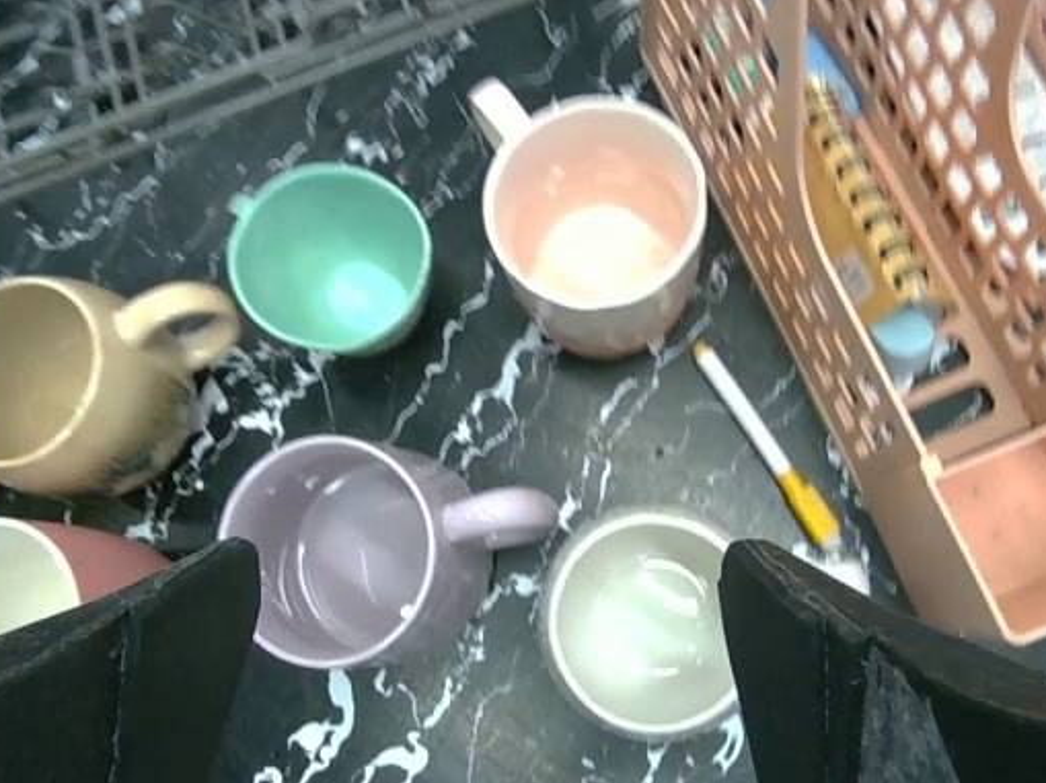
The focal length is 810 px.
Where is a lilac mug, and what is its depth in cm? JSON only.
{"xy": [375, 541], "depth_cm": 40.0}
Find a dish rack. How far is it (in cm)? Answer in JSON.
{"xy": [1032, 510], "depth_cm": 35.6}
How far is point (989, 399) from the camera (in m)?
0.37
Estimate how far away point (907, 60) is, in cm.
33.8
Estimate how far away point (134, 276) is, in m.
0.44
